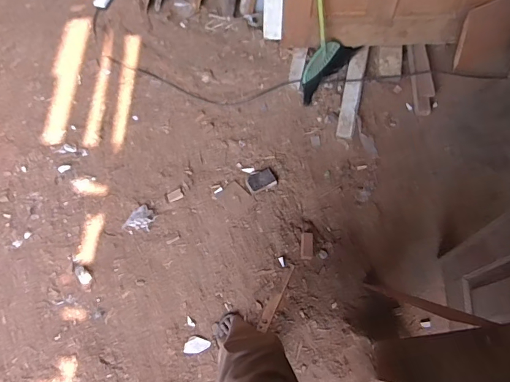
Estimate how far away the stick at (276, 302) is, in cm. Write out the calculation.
Edge pixels: (291, 265), (261, 330)
Real size ≈ 25.7 cm
Size in pixels = √((291 - 261)² + (330 - 265)²) = 72 px
Focal length ≈ 390 px
Depth = focal length · real size / size in pixels = 390 · 25.7 / 72 = 139.2 cm
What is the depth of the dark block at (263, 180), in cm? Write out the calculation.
Edge pixels: (246, 185), (276, 175)
Real size ≈ 12.5 cm
Size in pixels = √((276 - 246)² + (185 - 175)²) = 32 px
Depth = focal length · real size / size in pixels = 390 · 12.5 / 32 = 152.3 cm
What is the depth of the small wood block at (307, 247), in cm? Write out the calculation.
Edge pixels: (307, 232), (306, 259)
Real size ≈ 10.3 cm
Size in pixels = √((307 - 306)² + (259 - 232)²) = 27 px
Depth = focal length · real size / size in pixels = 390 · 10.3 / 27 = 148.8 cm
